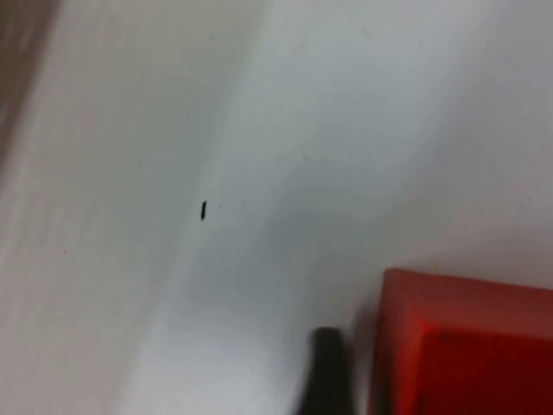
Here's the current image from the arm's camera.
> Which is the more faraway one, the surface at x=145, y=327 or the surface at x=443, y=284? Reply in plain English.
The more distant is the surface at x=145, y=327.
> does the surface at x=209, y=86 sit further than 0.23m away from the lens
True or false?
False.
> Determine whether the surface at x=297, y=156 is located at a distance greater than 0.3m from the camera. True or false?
False.
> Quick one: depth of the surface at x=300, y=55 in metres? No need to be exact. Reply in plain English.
It's roughly 0.13m from the lens.
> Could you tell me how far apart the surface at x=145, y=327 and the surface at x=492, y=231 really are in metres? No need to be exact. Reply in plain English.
Approximately 0.09m.
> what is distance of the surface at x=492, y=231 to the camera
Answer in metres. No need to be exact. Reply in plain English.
Maybe 0.13m.
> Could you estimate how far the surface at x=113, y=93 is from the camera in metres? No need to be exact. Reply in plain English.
Somewhere near 0.13m.
